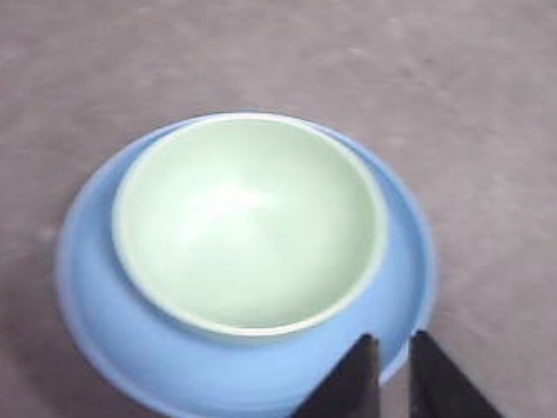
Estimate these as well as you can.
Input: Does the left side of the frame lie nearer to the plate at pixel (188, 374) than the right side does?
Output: yes
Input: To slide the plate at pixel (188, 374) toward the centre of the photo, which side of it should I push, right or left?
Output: left
